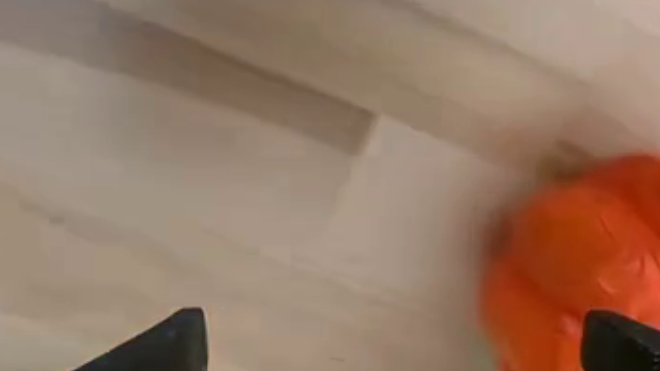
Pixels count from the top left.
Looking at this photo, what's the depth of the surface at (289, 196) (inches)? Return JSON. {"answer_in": 6.7}
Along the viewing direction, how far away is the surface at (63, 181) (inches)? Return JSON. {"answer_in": 6.4}
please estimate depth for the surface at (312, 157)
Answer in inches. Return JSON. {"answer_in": 6.5}
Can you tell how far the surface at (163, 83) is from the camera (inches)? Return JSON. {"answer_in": 6.1}
